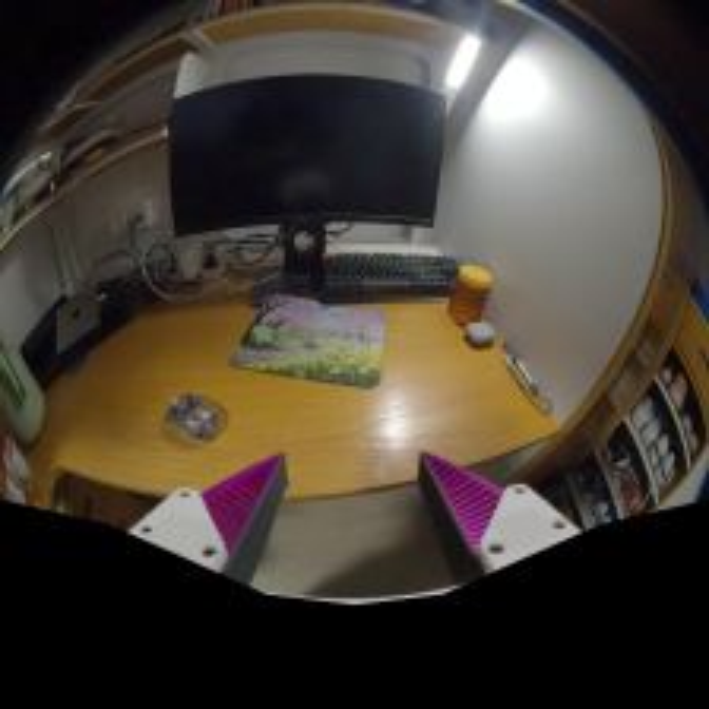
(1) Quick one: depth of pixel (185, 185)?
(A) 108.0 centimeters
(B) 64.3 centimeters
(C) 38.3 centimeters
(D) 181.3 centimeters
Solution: (C) 38.3 centimeters
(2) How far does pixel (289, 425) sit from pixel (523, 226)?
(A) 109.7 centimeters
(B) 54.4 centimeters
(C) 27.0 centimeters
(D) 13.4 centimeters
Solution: (B) 54.4 centimeters
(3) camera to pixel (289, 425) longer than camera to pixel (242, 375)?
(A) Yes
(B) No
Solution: (B) No
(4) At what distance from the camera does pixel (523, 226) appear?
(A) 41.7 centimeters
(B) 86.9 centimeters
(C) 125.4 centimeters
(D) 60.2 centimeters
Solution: (A) 41.7 centimeters
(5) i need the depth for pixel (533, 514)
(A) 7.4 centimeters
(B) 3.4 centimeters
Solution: (A) 7.4 centimeters
